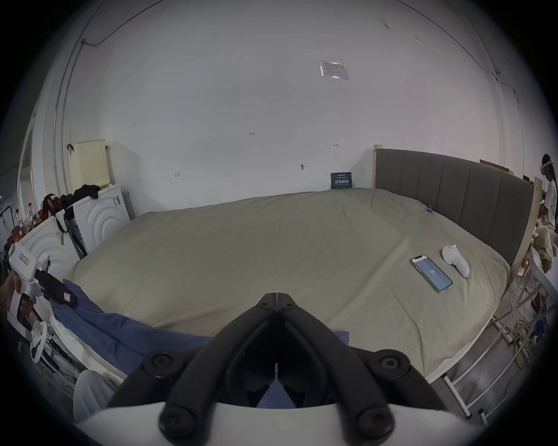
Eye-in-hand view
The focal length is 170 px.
The distance from the camera to the point at 293,294 comes out to 34.7 centimetres.
Of the pair the point at 351,136 and the point at 169,306, the one farther out is the point at 351,136.
Seen from the camera, the point at 280,136 lies at a depth of 106.8 centimetres.
The extra depth of the point at 170,168 over the point at 387,166 is 16.2 centimetres.
The estimated depth of the point at 355,227 from the camera is 58.9 centimetres.
The vector from the point at 170,168 to the point at 355,227 has a length of 134.8 centimetres.
